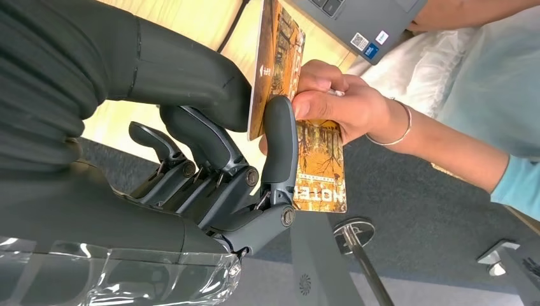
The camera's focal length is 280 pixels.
### depth of pixel (248, 146)
A rough figure will do.
46 centimeters.

### From pixel (325, 37), how far is pixel (248, 146)? A rough figure will do.
20 centimeters.

### Quick one: depth of pixel (325, 37)? A rough figure will do.
39 centimeters.

